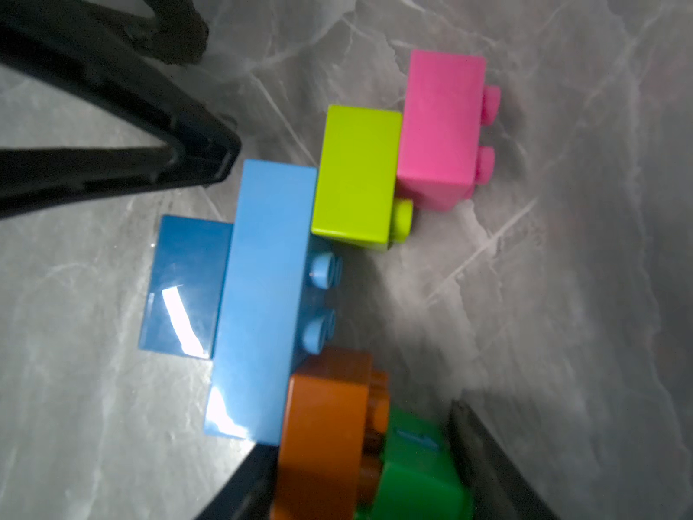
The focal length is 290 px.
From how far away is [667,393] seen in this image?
0.288ft

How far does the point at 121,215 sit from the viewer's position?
11.1cm

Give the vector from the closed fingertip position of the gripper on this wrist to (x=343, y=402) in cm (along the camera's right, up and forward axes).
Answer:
(-0.8, 1.8, -2.8)

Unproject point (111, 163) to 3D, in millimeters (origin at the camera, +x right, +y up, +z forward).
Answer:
(-50, 19, 66)

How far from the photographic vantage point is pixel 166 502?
4.07 inches

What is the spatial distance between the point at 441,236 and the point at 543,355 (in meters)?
0.049

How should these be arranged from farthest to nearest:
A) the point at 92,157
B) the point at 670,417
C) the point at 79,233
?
the point at 79,233 → the point at 670,417 → the point at 92,157

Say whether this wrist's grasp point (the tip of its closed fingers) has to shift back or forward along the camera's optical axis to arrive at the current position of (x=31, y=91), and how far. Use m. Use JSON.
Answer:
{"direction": "forward", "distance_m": 0.022}

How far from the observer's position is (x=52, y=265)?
0.368ft

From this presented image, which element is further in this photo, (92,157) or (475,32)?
(475,32)

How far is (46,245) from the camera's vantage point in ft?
0.370

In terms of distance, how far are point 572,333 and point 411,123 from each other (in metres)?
0.083

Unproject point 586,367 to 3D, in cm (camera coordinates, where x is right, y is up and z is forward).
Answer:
(7.9, -3.3, 9.1)

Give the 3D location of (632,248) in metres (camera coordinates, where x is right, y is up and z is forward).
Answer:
(0.097, 0.004, 0.091)

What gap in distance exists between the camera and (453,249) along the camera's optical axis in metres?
0.097

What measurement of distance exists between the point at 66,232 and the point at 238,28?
9.3 centimetres

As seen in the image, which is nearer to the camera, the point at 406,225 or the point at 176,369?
the point at 406,225

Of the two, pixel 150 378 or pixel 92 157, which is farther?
pixel 150 378

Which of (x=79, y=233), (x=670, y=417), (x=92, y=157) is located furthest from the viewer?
(x=79, y=233)

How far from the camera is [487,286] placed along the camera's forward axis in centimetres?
9.5

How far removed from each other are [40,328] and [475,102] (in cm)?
15.7

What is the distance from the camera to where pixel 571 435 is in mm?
90

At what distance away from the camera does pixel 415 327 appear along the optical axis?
9.7 centimetres

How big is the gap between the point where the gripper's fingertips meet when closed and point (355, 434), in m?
0.032

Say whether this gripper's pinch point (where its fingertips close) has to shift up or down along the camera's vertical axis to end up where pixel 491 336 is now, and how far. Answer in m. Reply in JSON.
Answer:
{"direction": "up", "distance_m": 0.025}

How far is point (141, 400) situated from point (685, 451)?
180mm

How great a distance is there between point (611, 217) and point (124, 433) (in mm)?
180
